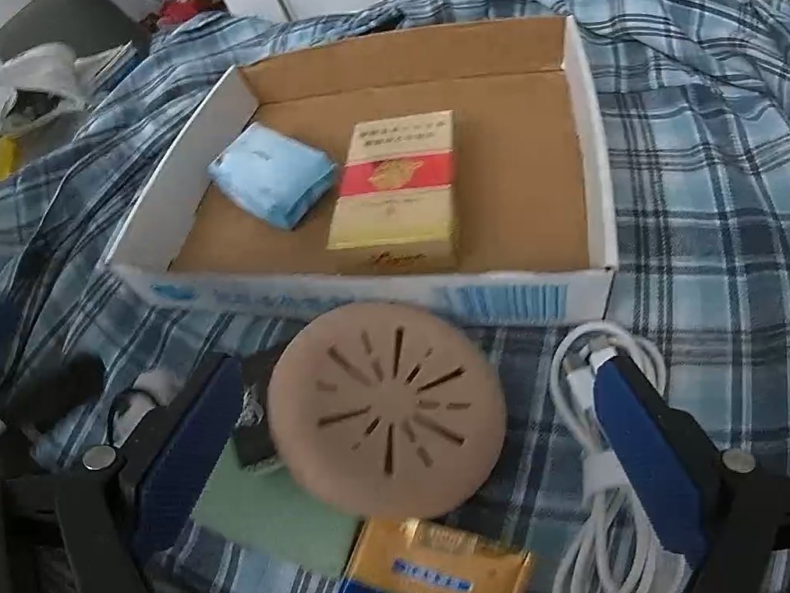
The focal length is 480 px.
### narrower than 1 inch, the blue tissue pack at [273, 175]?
No

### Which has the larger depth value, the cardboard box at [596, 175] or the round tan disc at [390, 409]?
The farther one is the cardboard box.

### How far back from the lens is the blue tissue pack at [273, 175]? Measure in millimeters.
Roughly 249 millimeters from the viewpoint.

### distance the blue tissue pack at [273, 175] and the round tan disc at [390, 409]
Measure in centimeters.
I'd say 14.9 centimeters.

